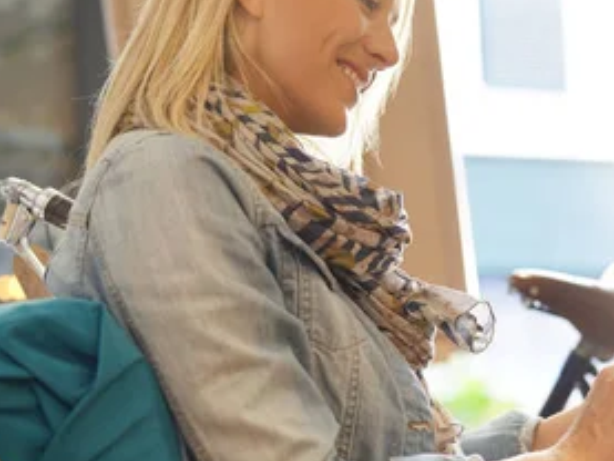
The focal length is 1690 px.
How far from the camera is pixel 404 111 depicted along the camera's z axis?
2.94m

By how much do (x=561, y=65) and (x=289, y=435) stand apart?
294 cm

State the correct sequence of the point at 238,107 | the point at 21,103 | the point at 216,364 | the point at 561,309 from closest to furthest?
the point at 216,364, the point at 238,107, the point at 561,309, the point at 21,103

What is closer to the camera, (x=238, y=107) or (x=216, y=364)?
(x=216, y=364)

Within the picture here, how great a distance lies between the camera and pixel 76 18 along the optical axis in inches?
141

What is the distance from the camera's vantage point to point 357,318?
5.06ft

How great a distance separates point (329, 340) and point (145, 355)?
0.62 feet

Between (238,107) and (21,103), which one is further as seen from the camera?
(21,103)

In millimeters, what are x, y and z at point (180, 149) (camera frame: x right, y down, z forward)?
(-108, -69, 1451)

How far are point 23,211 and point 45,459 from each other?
48 centimetres

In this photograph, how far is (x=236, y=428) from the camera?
1338 mm

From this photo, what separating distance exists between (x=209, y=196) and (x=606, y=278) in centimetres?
157

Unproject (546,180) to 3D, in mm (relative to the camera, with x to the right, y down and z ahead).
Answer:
(593, -123, 4148)

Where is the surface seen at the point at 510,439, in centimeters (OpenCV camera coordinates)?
(22, 23, 185)

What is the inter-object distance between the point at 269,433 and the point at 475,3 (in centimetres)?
286

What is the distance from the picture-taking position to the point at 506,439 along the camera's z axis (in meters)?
1.85

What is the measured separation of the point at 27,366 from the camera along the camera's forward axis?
4.20 feet

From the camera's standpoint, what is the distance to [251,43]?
1.70 metres

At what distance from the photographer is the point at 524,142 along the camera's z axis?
4137 mm

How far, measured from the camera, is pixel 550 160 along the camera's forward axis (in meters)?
4.14

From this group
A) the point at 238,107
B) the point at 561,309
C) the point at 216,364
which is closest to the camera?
the point at 216,364

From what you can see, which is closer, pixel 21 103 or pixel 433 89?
pixel 433 89

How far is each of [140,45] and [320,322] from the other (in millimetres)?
372
